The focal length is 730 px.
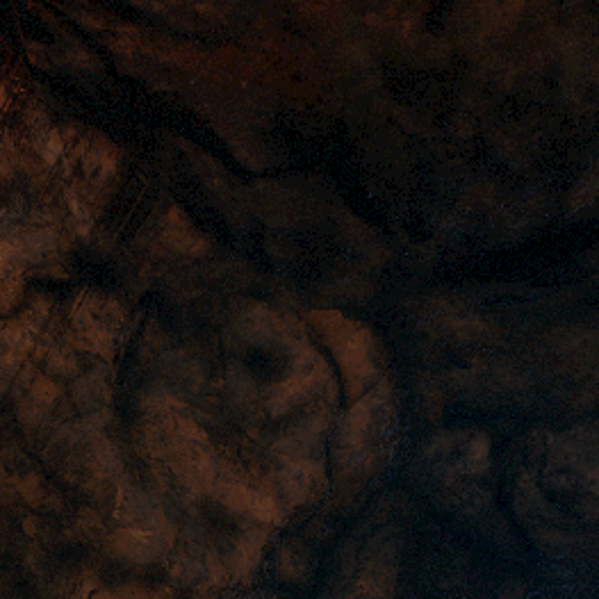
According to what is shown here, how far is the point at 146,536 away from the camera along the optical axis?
484 cm

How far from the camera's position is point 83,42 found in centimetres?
427

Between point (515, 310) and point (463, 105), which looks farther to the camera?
point (515, 310)

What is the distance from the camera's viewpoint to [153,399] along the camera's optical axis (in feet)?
18.5

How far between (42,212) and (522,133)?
2939 millimetres

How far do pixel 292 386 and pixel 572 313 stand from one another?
2.15 meters

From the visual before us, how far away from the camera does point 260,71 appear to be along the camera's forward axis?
13.6 feet

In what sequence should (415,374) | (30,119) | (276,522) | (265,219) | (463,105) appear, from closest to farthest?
(463,105) → (30,119) → (265,219) → (276,522) → (415,374)

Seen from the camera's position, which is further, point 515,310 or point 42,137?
point 515,310

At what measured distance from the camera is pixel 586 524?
6.38 m

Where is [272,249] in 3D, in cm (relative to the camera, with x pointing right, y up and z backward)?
(-20, 29, -522)

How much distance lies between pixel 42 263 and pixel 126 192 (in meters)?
0.73

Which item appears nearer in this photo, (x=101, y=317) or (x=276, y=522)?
(x=101, y=317)

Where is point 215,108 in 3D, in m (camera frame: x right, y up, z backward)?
(-0.49, 1.02, -4.42)

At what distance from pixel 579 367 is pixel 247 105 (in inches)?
134

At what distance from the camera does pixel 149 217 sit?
514cm

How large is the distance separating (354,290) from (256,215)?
94cm

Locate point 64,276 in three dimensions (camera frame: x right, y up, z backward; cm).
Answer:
(-164, 12, -512)

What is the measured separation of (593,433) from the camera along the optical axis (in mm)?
6350

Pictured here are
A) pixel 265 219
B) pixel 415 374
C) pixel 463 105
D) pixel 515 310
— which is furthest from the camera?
pixel 415 374

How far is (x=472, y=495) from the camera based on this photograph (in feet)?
21.9

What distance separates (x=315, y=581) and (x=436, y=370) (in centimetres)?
236

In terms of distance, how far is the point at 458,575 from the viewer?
22.6 ft
